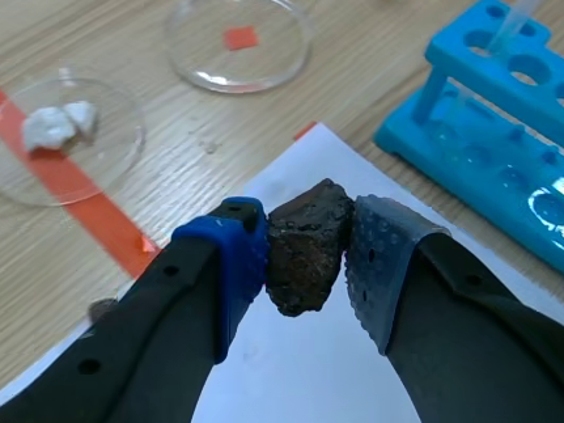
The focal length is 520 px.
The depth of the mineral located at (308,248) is 13.7 centimeters.
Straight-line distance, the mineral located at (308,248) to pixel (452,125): 17.8 centimeters.
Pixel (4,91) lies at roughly 29.4 centimeters from the camera.
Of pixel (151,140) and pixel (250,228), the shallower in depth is pixel (250,228).
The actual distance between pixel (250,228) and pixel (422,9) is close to 28.5 centimeters.
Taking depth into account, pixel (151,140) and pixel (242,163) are 5.3 centimeters apart.
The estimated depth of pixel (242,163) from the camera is 27.9 centimeters.
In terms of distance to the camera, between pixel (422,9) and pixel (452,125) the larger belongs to pixel (422,9).
